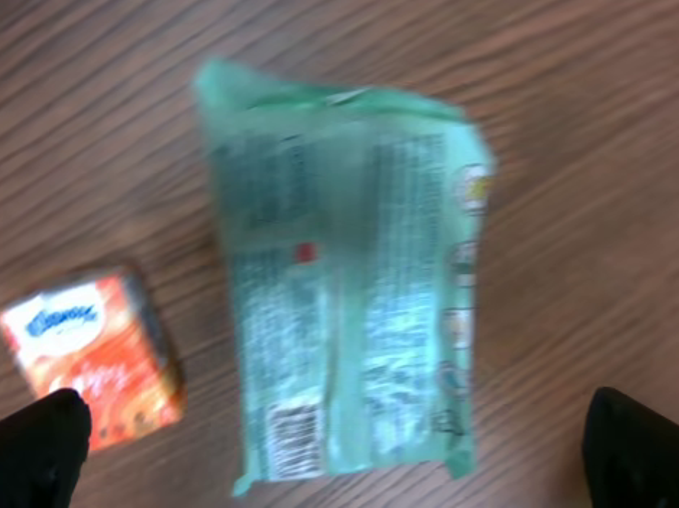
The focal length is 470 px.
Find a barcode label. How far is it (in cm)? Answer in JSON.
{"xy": [295, 459], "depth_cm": 14.0}
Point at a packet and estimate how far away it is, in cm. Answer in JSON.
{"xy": [81, 328], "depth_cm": 19.6}
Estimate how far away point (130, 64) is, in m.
0.203
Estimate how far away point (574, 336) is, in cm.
26.5
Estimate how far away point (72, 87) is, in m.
0.201
